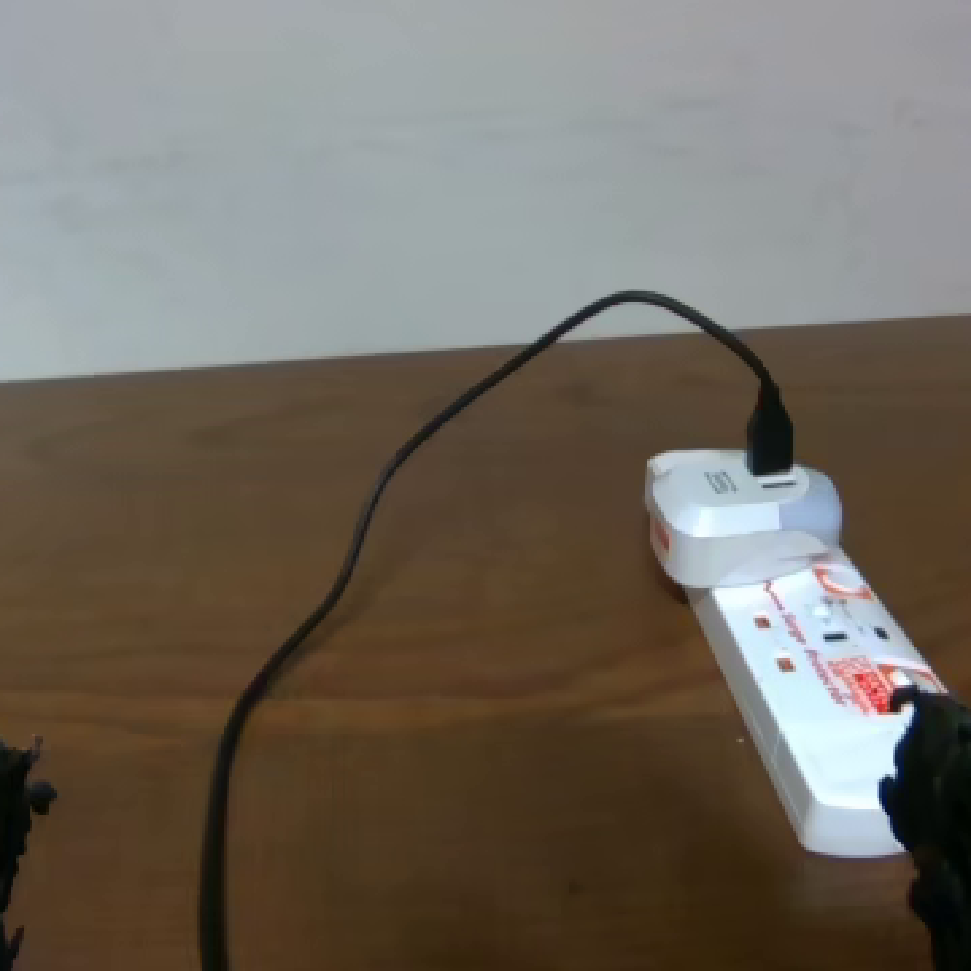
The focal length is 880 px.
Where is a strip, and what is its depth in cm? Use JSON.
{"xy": [805, 672], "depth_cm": 29.8}
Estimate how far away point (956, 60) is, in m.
0.538
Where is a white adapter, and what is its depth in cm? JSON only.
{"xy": [737, 500], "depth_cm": 33.0}
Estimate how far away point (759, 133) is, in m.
0.556
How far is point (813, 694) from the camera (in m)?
0.289
